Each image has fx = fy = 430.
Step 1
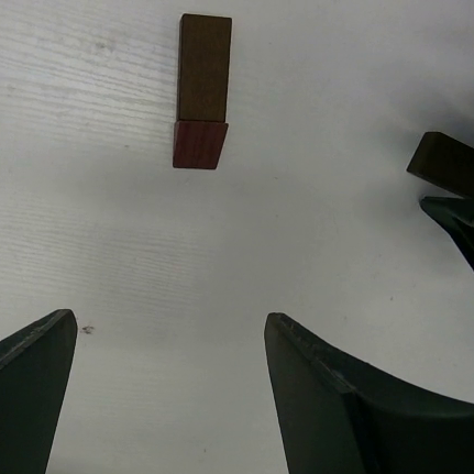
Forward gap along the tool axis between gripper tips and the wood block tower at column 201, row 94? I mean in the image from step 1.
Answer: 15.6 centimetres.
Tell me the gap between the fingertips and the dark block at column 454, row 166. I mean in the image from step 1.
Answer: 25.6 centimetres.
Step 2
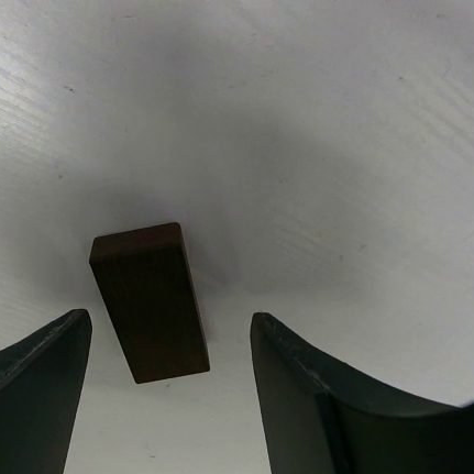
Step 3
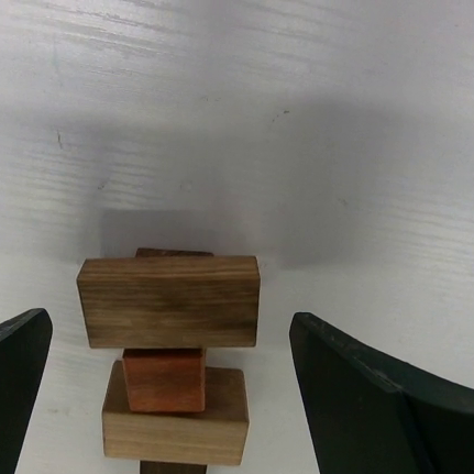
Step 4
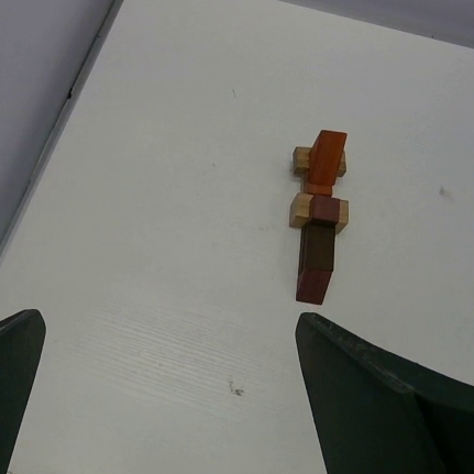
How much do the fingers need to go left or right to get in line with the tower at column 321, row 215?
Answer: Right 15.0 centimetres.
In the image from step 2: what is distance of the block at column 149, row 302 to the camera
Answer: 14.3 centimetres.
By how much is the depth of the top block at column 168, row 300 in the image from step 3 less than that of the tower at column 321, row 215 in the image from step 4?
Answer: 32.2 centimetres.
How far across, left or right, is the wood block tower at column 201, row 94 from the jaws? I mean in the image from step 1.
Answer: Right 1.4 centimetres.
